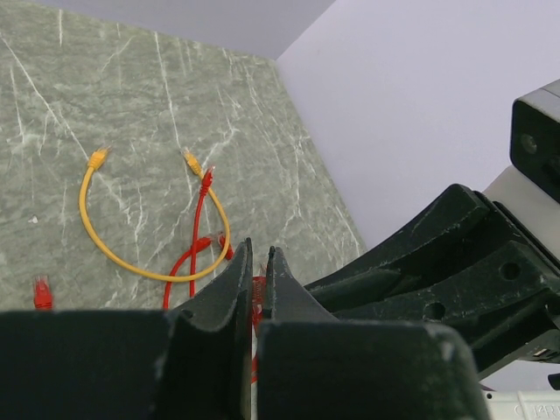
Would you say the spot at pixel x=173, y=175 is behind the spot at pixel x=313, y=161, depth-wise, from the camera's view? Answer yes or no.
no
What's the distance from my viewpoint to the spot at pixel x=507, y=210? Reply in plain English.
Its depth is about 16.7 centimeters.
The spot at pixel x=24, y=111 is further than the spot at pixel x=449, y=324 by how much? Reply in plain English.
Close to 23.5 centimeters.
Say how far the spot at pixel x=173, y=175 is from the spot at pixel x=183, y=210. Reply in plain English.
approx 5.4 centimeters
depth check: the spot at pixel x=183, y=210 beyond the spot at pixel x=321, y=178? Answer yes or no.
no
